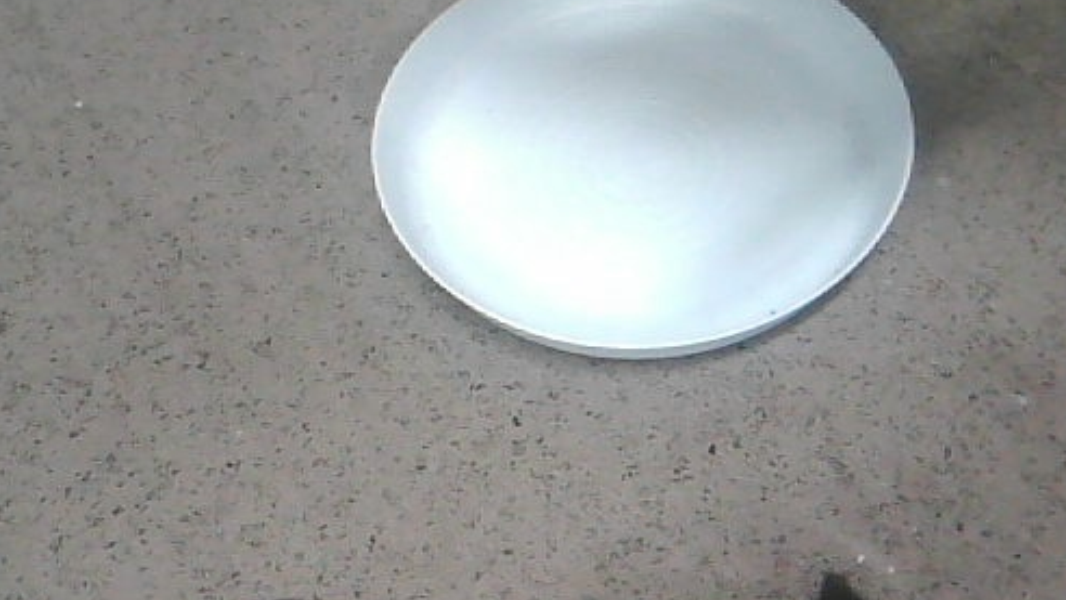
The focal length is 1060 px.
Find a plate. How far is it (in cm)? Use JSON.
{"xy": [635, 161], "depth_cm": 37.8}
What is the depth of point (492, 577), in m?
0.309
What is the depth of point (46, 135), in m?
0.407
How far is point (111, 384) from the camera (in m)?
0.350
